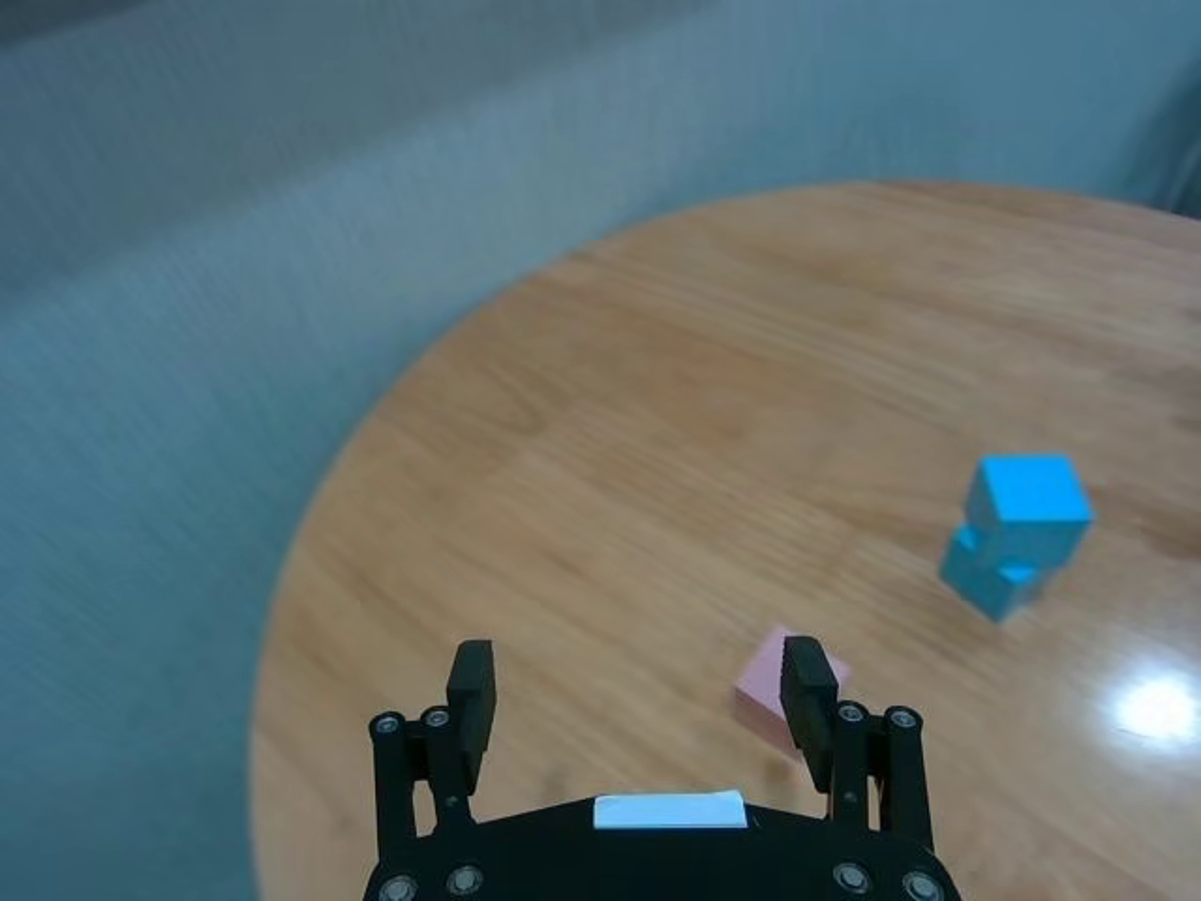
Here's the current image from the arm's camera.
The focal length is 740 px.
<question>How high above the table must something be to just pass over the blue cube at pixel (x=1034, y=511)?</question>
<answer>6.0 cm</answer>
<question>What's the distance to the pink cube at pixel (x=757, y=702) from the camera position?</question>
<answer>25.6 cm</answer>
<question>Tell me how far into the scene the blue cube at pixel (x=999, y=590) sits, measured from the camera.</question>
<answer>27.8 cm</answer>
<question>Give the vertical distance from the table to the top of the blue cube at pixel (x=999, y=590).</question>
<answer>3.1 cm</answer>
